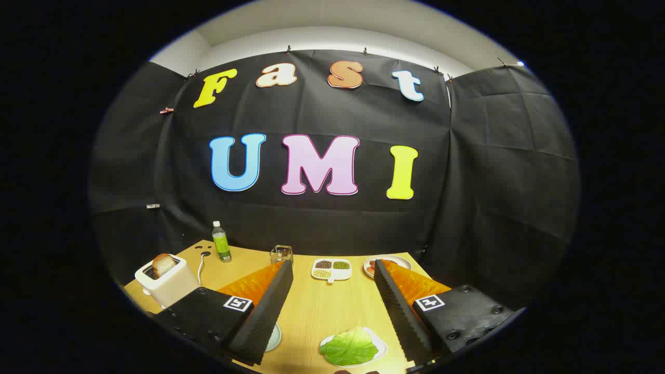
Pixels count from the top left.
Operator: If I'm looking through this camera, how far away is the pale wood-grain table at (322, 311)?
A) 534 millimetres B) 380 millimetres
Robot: B
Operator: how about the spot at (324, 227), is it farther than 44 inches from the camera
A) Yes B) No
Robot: B
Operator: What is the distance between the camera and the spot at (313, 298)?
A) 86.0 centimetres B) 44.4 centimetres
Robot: B
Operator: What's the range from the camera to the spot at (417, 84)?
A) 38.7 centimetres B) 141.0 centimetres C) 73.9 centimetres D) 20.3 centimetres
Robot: C
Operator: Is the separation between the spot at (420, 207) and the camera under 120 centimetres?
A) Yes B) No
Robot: A
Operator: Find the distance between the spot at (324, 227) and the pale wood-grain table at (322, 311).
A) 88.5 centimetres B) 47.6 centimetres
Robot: B
